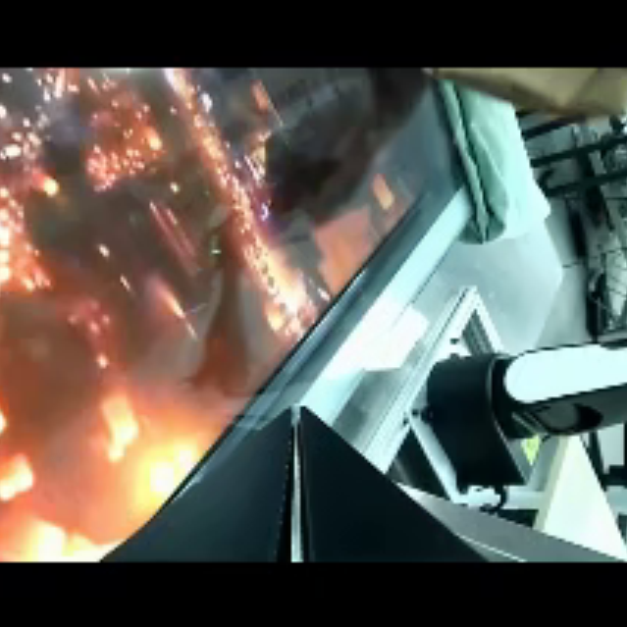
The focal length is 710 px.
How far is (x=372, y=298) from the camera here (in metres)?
0.73

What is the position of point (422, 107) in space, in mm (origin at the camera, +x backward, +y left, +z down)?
(-881, -134, -255)

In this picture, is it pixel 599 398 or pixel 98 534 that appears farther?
pixel 599 398

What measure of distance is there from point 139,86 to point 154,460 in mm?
273

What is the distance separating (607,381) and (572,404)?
0.04 metres

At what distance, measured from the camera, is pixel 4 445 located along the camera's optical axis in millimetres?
395

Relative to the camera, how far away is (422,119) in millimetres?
877

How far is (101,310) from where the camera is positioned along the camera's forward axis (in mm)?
461

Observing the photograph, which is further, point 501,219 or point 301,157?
point 501,219

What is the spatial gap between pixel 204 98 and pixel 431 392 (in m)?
0.37

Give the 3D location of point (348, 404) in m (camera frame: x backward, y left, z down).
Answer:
(-0.664, -0.033, 0.086)

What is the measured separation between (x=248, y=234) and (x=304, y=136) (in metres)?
0.14

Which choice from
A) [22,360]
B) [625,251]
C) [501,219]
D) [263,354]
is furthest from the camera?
[625,251]

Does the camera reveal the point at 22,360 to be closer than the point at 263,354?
Yes

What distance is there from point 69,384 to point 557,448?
0.71 m

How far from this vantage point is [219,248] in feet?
1.84

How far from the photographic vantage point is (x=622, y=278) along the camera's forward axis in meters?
3.46

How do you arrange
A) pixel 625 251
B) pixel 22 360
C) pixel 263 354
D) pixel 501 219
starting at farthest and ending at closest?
pixel 625 251, pixel 501 219, pixel 263 354, pixel 22 360

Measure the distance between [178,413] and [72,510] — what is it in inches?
4.15

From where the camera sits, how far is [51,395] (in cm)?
42.2

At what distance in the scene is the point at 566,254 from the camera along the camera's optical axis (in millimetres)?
3130

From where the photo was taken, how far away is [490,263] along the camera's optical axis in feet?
3.17

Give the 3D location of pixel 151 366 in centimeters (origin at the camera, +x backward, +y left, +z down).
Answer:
(-48.7, 11.2, 3.7)
